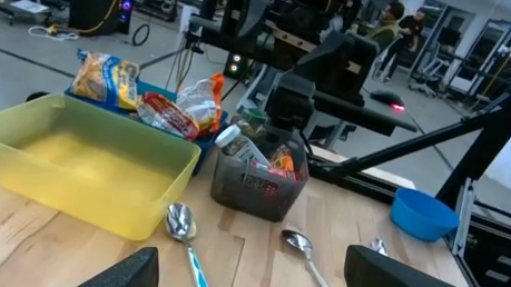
From the fingertips, the distance to the dark bin at [258, 185] comes to 42.1 centimetres.
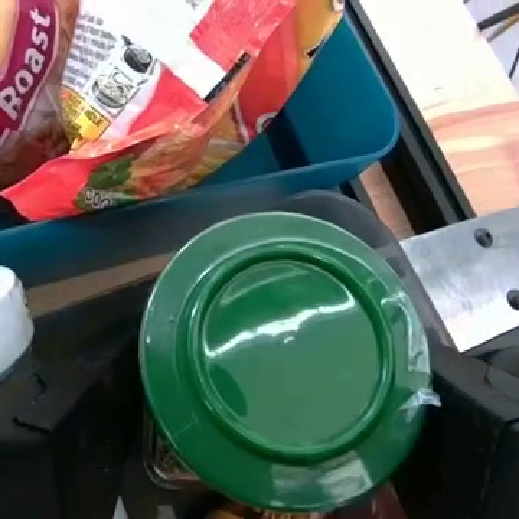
From the fingertips, the distance to the blue bin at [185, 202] comes to 4.4 centimetres.
